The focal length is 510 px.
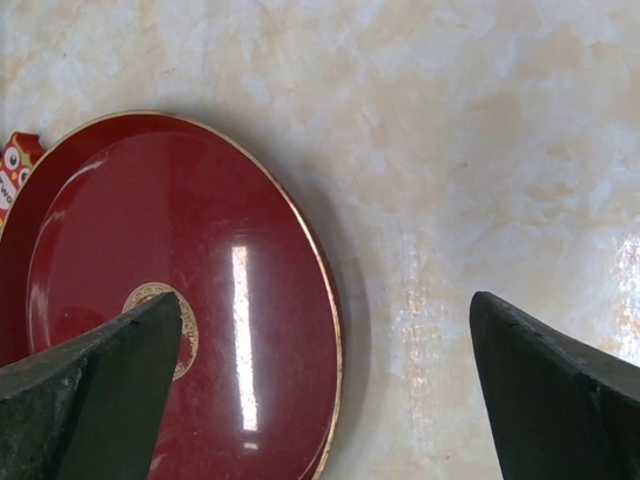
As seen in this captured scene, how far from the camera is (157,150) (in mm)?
356

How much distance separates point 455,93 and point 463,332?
131mm

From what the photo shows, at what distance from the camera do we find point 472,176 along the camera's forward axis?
10.62 inches

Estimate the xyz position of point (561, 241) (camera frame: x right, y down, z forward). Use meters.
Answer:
(0.123, 0.001, 0.252)

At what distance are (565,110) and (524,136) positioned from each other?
2.3cm

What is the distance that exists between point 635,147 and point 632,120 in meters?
0.01

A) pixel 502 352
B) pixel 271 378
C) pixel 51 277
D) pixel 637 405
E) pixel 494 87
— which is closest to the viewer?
pixel 637 405

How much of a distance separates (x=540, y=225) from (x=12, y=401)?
0.797ft

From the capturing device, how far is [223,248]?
33.6 centimetres

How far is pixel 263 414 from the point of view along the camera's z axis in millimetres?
329

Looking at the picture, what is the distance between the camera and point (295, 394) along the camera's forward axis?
31.7 centimetres

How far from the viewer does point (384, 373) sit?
0.975 ft

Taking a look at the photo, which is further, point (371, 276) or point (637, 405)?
point (371, 276)

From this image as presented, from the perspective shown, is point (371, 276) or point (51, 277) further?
point (51, 277)

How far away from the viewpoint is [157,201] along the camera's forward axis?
35.9 centimetres

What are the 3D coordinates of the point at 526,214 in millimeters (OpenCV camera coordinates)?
(107, -13, 259)

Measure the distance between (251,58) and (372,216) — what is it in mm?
130

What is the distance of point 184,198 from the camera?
34.8 centimetres

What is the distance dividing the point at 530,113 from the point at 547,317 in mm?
106

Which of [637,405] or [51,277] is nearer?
[637,405]

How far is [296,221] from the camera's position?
30.3cm

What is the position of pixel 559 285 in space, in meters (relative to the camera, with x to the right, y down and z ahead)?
(0.122, 0.023, 0.254)

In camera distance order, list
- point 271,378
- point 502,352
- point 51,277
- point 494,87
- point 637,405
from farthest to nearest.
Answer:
point 51,277 → point 271,378 → point 494,87 → point 502,352 → point 637,405
